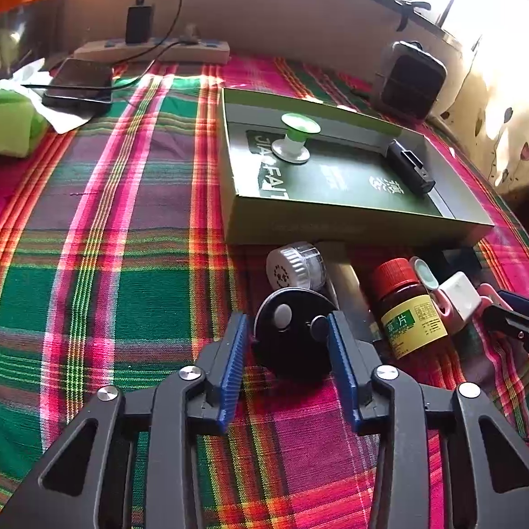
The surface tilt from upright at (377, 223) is 1 deg.
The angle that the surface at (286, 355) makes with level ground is 32 deg.
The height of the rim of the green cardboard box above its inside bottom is 3.6 cm.
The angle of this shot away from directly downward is 37 deg.
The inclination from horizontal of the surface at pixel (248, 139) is 1 deg.
